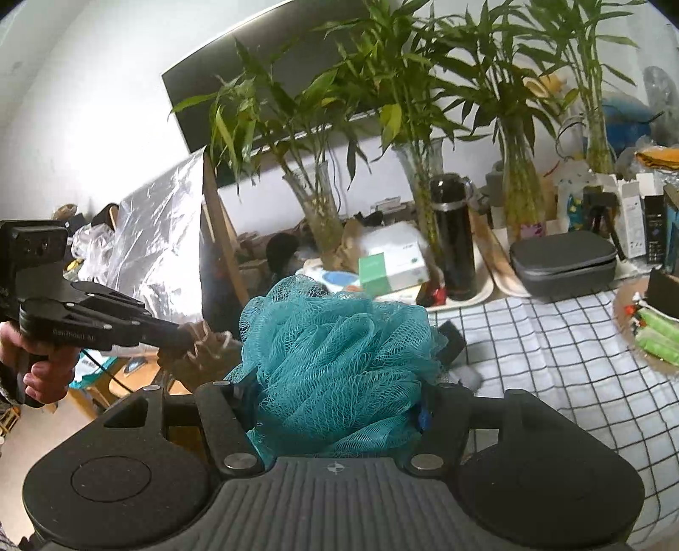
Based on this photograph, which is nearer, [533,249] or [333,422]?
[333,422]

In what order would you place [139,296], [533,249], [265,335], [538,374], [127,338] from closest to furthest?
1. [265,335]
2. [127,338]
3. [538,374]
4. [533,249]
5. [139,296]

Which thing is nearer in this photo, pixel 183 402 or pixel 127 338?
pixel 183 402

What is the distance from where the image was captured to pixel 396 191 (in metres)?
1.192

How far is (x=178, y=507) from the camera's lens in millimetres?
39

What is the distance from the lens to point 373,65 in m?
0.489

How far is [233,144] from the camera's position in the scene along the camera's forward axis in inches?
22.51

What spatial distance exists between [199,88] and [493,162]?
1184mm

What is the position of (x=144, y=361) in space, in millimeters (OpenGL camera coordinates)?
(-576, -203, -816)

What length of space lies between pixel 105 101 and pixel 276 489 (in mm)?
1935

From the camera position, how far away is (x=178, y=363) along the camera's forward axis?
0.263 m

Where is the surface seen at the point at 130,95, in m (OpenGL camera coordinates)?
(-1.007, 0.978, -1.084)

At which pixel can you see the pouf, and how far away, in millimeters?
(340, 360), 101 millimeters

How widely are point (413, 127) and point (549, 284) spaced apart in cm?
38.3

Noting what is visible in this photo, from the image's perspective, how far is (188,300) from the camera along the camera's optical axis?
28.72 inches

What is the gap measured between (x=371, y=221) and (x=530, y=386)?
0.732m

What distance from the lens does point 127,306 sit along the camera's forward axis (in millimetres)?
249

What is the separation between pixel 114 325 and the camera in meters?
0.191
